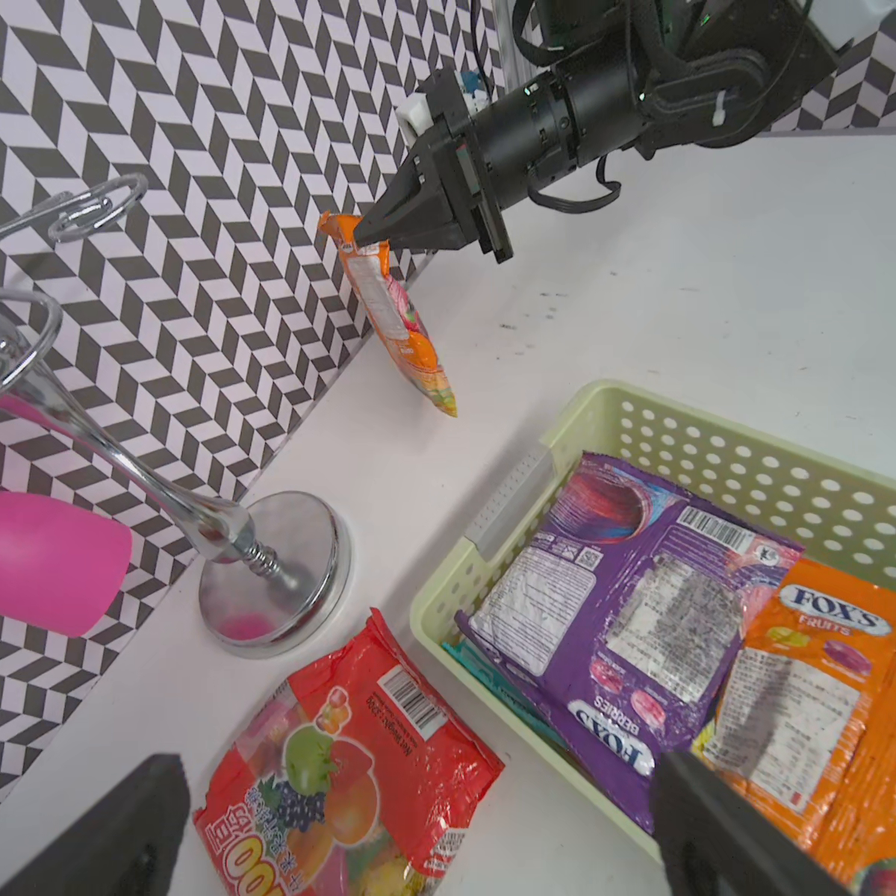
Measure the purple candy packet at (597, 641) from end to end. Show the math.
True size: about 15.7 cm
Endpoints: (552, 726), (680, 488)
Size in the image = sqrt((680 - 552)^2 + (726 - 488)^2) = 270 px
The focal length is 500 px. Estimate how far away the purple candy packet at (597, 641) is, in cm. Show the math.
Distance from the camera = focal length * true size / size in the image = 500 * 15.7 / 270 = 29.1 cm
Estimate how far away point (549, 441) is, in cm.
34.9
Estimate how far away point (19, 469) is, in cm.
40.8
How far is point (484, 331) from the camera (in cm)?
52.8
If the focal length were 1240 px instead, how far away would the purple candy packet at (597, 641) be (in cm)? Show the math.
Distance from the camera = focal length * true size / size in the image = 1240 * 15.7 / 270 = 72.1 cm
